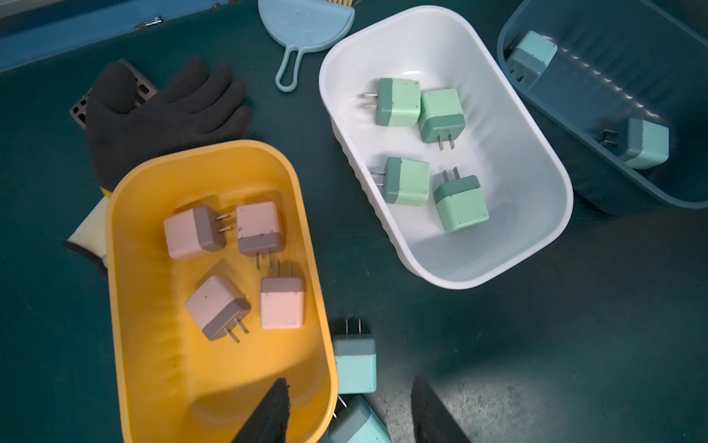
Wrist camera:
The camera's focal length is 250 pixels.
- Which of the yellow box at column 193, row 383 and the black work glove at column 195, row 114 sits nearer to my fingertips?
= yellow box
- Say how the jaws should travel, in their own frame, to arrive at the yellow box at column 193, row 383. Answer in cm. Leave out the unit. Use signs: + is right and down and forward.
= [-15.3, +14.0, +9.2]
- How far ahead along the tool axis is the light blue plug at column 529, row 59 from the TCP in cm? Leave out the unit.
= 26.0
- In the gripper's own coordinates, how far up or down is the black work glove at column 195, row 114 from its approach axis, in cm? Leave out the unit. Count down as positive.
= -7.8
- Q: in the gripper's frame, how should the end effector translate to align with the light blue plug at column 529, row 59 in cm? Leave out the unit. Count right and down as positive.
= [+19.6, -12.8]
